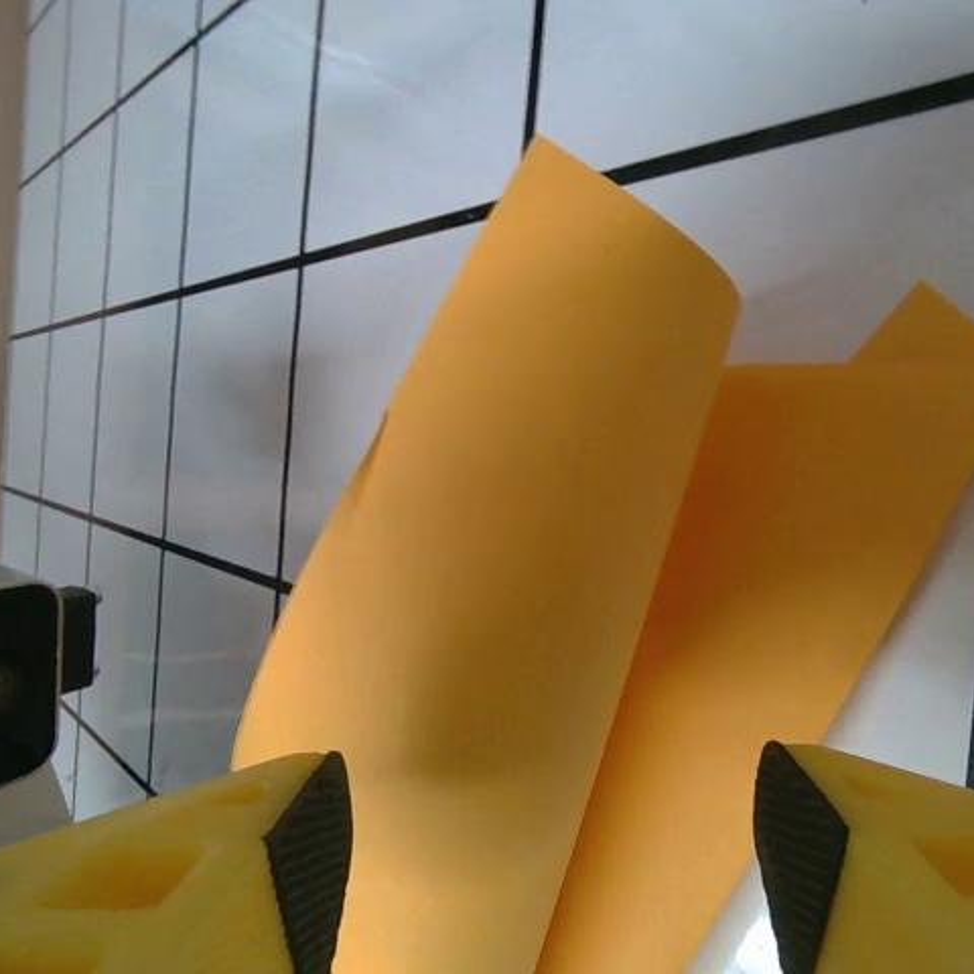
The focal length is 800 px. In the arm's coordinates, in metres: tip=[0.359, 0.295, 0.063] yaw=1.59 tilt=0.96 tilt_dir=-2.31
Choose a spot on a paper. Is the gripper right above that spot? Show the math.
Paper: at (776, 577)
Spot straight below the gripper: (767, 738)
Error right in the picture ≈ 0.004 m
Error up in the picture ≈ 0.025 m
Picture right, in the arm's axes = (cos(yaw), sin(yaw)) = (cos(1.59), sin(1.59)) = (-0.019, 1.000)
Picture up, in the arm's axes = (-sin(yaw), cos(yaw)) = (-1.000, -0.019)
Move = error right · picture right + error up · picture up = 0.004 · (-0.019, 1.000) + 0.025 · (-1.000, -0.019) = (-0.025, 0.004) m
Target = tip + move = (0.359, 0.295) + (-0.025, 0.004) = (0.334, 0.299) m
Distance to move = √((-0.025)² + 0.004²) = 0.025 m
Lined up (within 0.02 m)? 0.025 ≥ 0.02, so no
